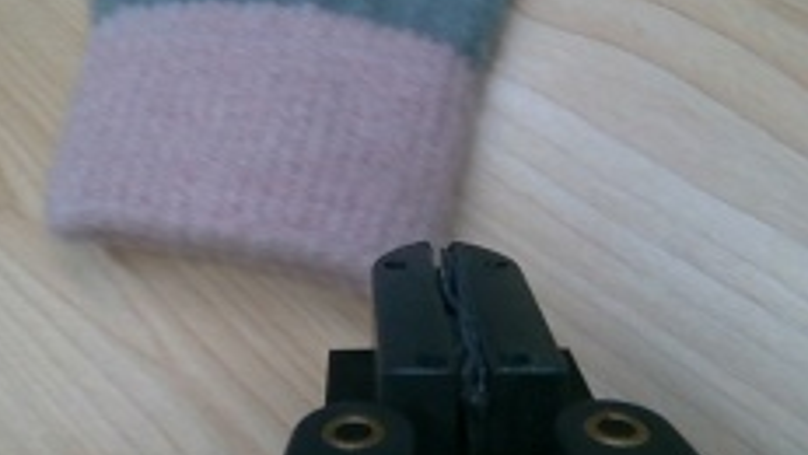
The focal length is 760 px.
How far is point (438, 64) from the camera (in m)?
0.162
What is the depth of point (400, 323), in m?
0.085
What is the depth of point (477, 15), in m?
0.165
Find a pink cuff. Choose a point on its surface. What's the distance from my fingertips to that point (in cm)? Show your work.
Where the fingertips would meet: pixel (436, 296), depth: about 11.2 cm
Pink cuff: pixel (267, 131), depth: about 15.8 cm
Ahead = object depth - fingertip depth = 15.8 - 11.2 = 4.6 cm
Right of the fingertips: about -3.1 cm
Down from the fingertips: about -3.1 cm
Straight-line distance = sqrt(ahead^2 + right^2 + down^2) = sqrt(4.6^2 + (-3.1)^2 + (-3.1)^2) = 6.4 cm
